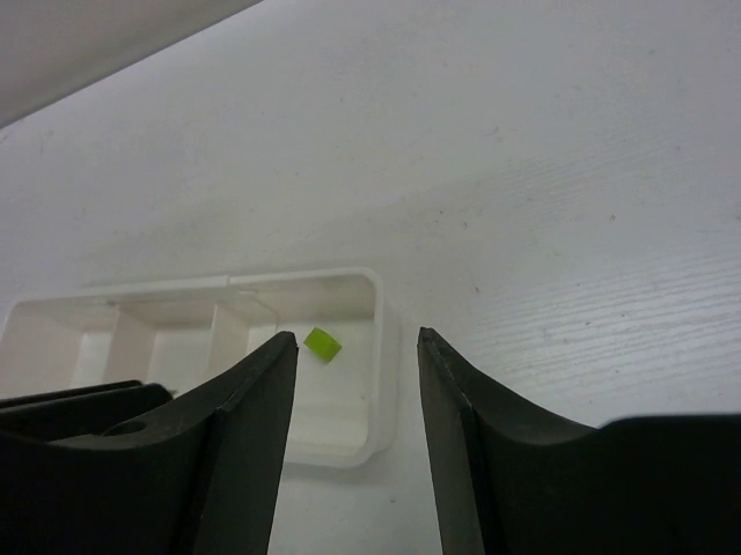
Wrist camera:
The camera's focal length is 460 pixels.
**The white tray at [174, 334] lands on which side, left or right, if the image is flipped side-to-side?**
right

**If the photo were rotated 180 degrees, which side would the white tray at [174, 334] end up on, left or right?**
right

